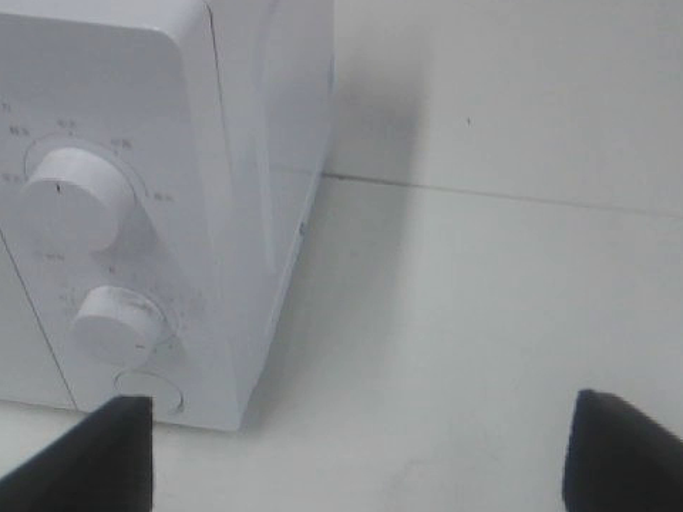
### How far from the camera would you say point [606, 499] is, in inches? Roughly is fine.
From the viewpoint of this photo, point [606, 499] is 4 in away.

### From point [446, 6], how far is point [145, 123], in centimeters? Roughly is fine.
Point [446, 6] and point [145, 123] are 64 cm apart.

